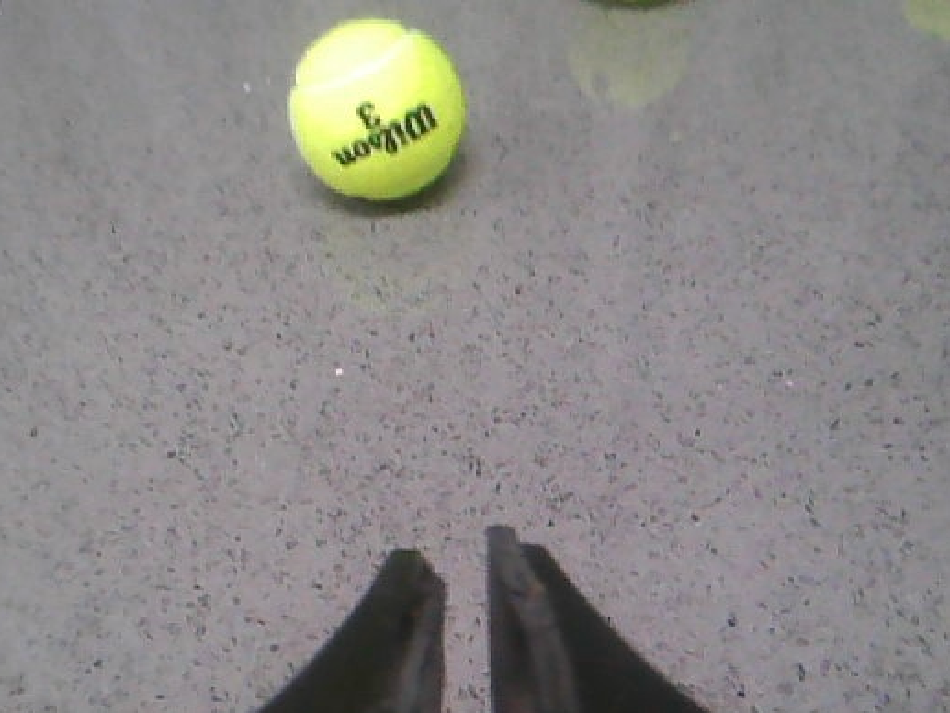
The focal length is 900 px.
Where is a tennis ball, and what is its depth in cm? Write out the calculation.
Location: (377, 100)
Edge pixels: (290, 92), (463, 126)
Span in the image = sqrt((463 - 290)^2 + (126 - 92)^2) = 176 px
Actual span: about 6.5 cm
Distance from the camera = focal length * actual span / span in the image = 900 * 6.5 / 176 = 33.2 cm
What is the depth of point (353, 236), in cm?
35.1
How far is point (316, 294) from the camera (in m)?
0.329
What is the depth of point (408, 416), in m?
0.287
